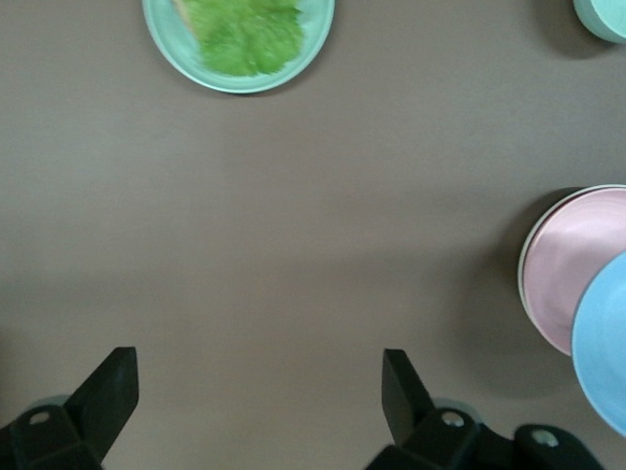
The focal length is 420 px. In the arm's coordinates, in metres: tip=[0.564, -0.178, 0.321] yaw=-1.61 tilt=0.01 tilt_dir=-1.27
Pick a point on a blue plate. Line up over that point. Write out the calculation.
Blue plate: pixel (171, 34)
Going straight down, the gripper lands at: (274, 246)
Offset right in the image ≈ -0.105 m
Offset up in the image ≈ 0.234 m
Image right, in the arm's axes = (cos(yaw), sin(yaw)) = (cos(-1.61), sin(-1.61)) = (-0.039, -0.999)
Image up, in the arm's axes = (-sin(yaw), cos(yaw)) = (0.999, -0.039)
Move = offset right * image right + offset up * image up = -0.105 * (-0.039, -0.999) + 0.234 * (0.999, -0.039) = (0.238, 0.096) m
New position = tip + move = (0.564, -0.178) + (0.238, 0.096) = (0.802, -0.082) m
Distance to move = sqrt(0.238^2 + 0.096^2) = 0.257 m
Lined up before the move (within 0.02 m)? 0.257 >= 0.02, so no
